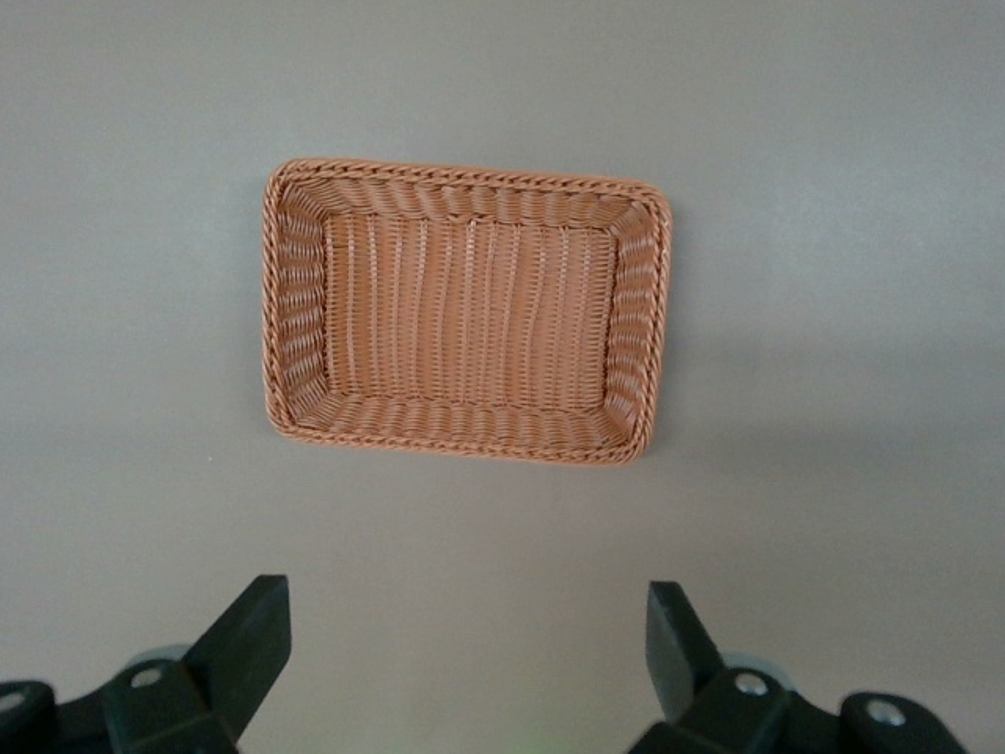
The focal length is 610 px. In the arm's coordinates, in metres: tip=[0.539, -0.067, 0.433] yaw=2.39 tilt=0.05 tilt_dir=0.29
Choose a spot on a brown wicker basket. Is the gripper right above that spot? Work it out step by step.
Brown wicker basket: pixel (459, 310)
Going straight down, the gripper lands at: (509, 388)
Gap right in the image: about -0.046 m
Gap up in the image: about 0.077 m
Image right, in the arm's axes = (cos(yaw), sin(yaw)) = (cos(2.39), sin(2.39)) = (-0.731, 0.683)
Image up, in the arm's axes = (-sin(yaw), cos(yaw)) = (-0.683, -0.731)
Move = gap right * image right + gap up * image up = -0.046 * (-0.731, 0.683) + 0.077 * (-0.683, -0.731) = (-0.019, -0.088) m
Goal = tip + move = (0.539, -0.067) + (-0.019, -0.088) = (0.520, -0.155) m
Length of the move = sqrt((-0.019)^2 + (-0.088)^2) = 0.090 m
Lined up (within 0.02 m)? 0.090 >= 0.02, so no
